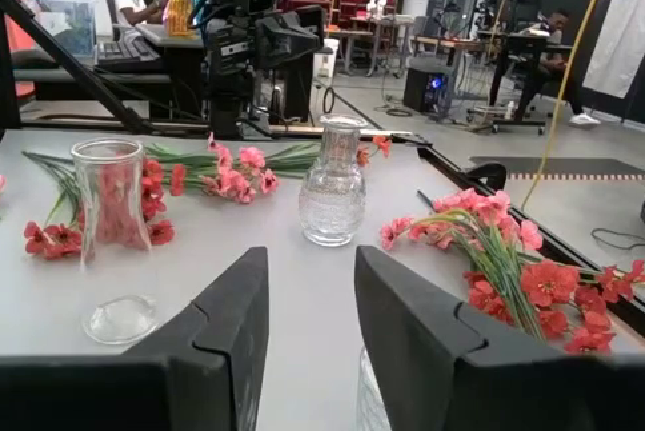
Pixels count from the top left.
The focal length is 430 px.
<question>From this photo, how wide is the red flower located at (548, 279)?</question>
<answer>4.5 cm</answer>
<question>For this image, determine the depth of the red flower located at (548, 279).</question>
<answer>36.0 cm</answer>
